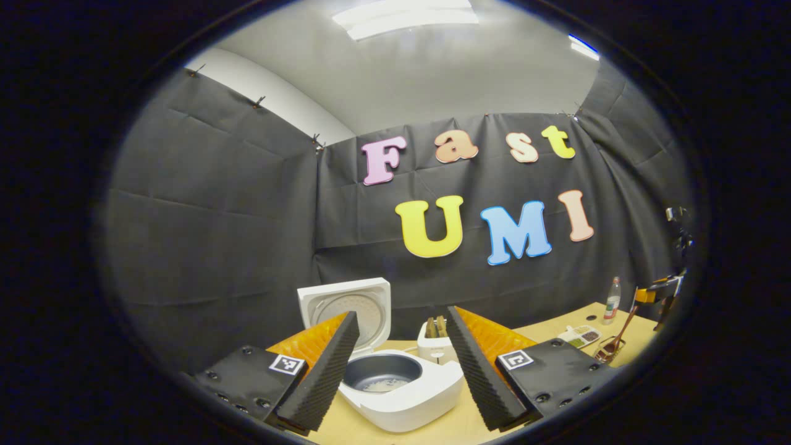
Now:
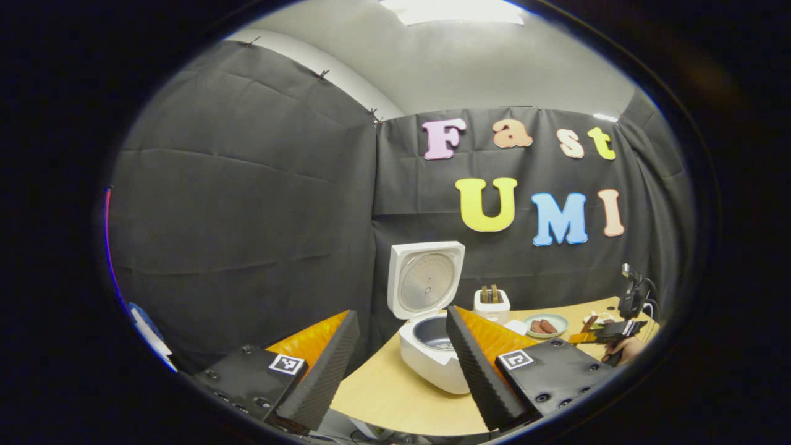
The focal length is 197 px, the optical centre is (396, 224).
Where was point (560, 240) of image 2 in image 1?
[519, 255]
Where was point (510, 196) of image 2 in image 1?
[456, 216]
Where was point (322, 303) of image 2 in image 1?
[271, 341]
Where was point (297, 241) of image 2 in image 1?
[234, 280]
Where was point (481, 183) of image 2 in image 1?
[422, 205]
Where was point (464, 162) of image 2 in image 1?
[405, 183]
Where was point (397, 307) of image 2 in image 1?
hidden
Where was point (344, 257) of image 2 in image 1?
[287, 294]
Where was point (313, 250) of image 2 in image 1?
[252, 289]
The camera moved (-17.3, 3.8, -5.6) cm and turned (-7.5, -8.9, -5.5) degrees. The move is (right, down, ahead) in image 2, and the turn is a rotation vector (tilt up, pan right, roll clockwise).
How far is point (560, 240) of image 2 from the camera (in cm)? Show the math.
In image 1: (519, 255)
Lens distortion: too large to triangulate
Depth ~ 81.2 cm
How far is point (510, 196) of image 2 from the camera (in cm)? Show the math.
In image 1: (456, 216)
Lens distortion: too large to triangulate
Depth ~ 95.4 cm
